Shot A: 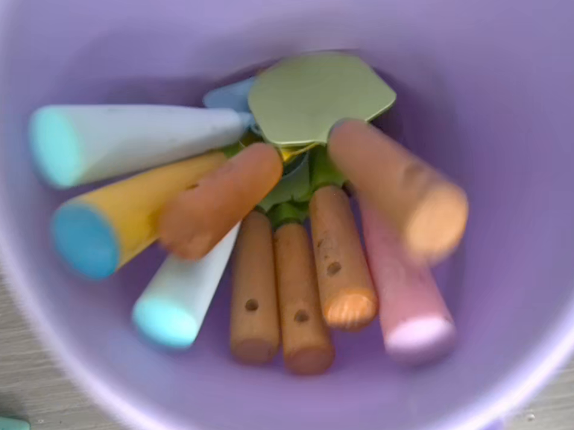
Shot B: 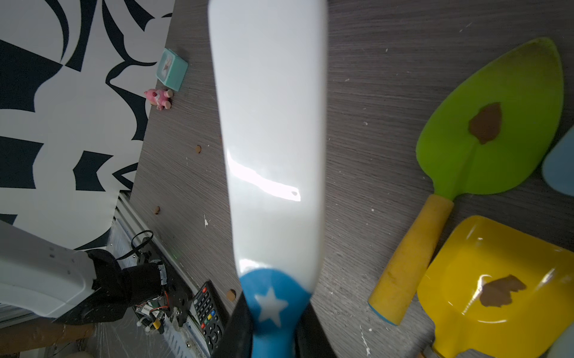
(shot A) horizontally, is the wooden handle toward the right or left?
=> left
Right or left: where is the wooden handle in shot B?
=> right
